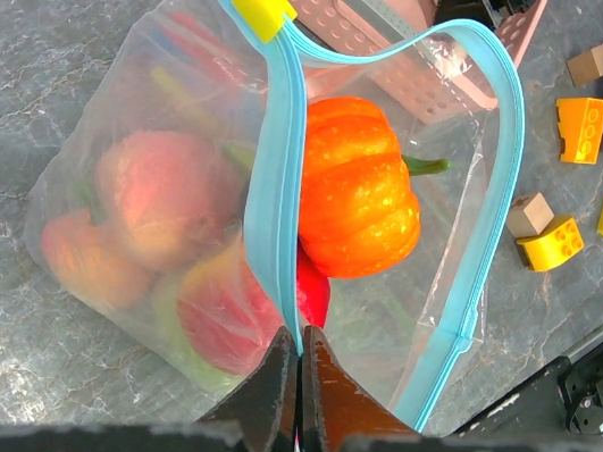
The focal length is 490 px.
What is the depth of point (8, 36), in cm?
31.7
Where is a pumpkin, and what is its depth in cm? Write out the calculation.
Pixel: (358, 199)
Opposite edges: (366, 275), (380, 110)
Span in the image = sqrt((380 - 366)**2 + (275 - 110)**2) = 166 px
Real span ~ 6.9 cm
Depth = focal length * real span / span in the image = 490 * 6.9 / 166 = 20.4 cm
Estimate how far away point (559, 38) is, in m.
0.53
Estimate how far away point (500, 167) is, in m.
0.20
